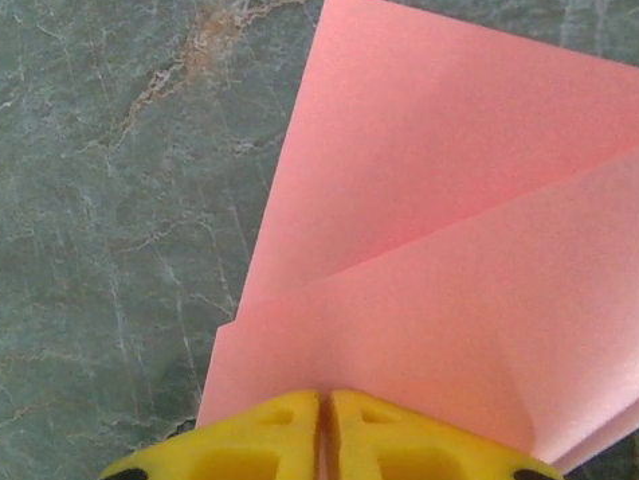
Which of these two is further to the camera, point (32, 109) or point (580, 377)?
point (32, 109)

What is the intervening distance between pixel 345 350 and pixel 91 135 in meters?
0.076

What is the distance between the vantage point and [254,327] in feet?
0.330

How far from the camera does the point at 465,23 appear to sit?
7.2cm

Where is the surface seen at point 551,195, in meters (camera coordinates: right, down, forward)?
(0.031, -0.006, 0.069)

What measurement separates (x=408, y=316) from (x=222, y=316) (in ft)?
0.134

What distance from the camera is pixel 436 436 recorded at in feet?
0.240

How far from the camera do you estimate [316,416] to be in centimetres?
8.0

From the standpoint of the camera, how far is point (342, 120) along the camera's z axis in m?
0.084

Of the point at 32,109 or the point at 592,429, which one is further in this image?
the point at 32,109

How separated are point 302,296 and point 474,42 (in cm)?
5.0

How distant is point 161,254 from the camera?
11.2cm

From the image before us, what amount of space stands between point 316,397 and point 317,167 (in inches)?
1.49

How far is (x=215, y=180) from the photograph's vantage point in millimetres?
101

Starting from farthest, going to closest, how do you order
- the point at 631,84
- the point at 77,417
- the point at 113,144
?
the point at 77,417, the point at 113,144, the point at 631,84

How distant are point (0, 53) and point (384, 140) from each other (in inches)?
4.39

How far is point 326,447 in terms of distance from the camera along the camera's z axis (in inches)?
3.48

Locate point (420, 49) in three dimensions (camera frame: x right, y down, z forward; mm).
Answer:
(15, -28, 76)

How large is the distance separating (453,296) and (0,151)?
12.6cm

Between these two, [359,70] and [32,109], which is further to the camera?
[32,109]

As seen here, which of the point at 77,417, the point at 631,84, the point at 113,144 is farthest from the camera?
the point at 77,417

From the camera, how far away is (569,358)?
0.232 ft

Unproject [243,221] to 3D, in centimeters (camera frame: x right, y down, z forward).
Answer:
(-1.4, -0.4, 9.9)
